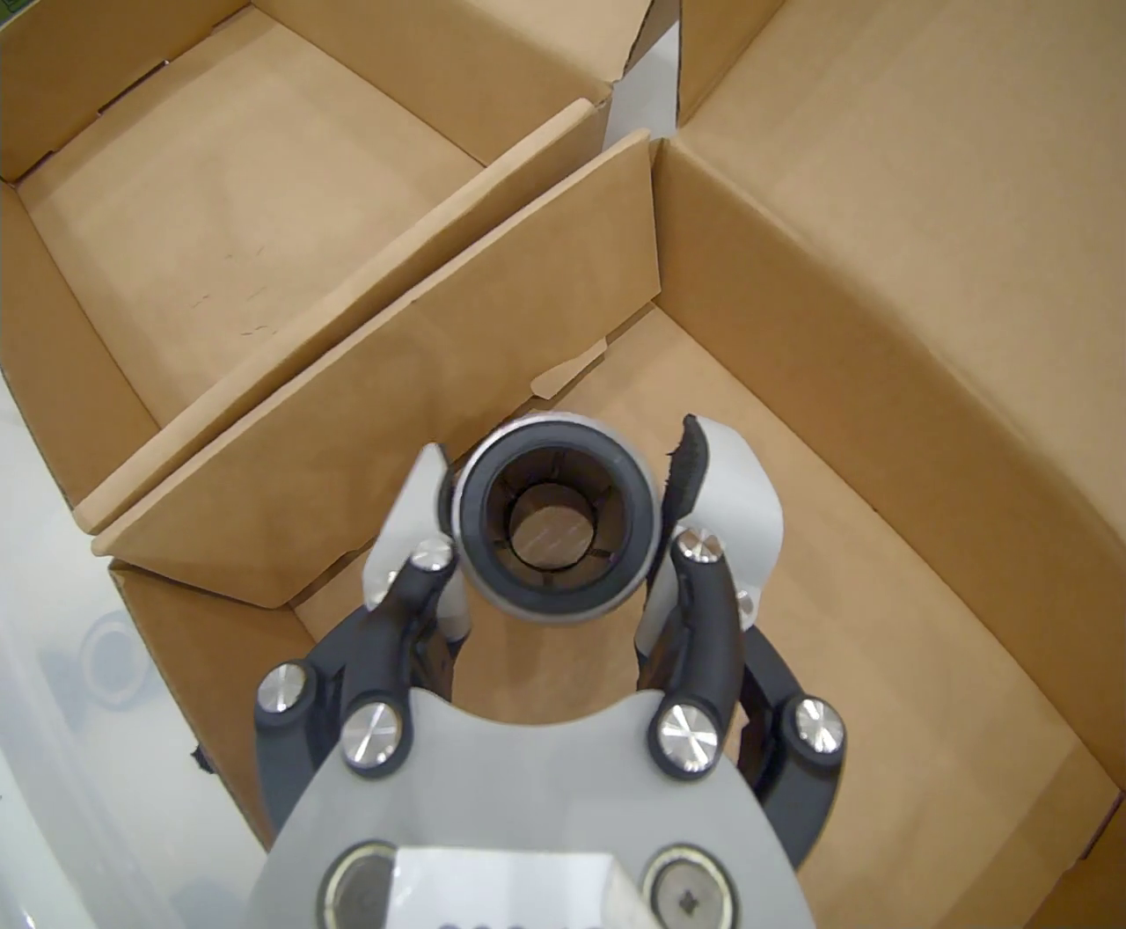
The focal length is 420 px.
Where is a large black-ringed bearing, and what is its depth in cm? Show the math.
Position in the image: (541, 436)
Edges: (451, 517), (659, 517)
Span in the image = 659 − 451 = 208 px
Physical span ≈ 4.7 cm
Depth = focal length × physical span ÷ span in the image = 420 × 4.7 ÷ 208 = 9.5 cm
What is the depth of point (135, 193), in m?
0.215
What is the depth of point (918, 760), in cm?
13.5
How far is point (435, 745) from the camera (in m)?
0.056
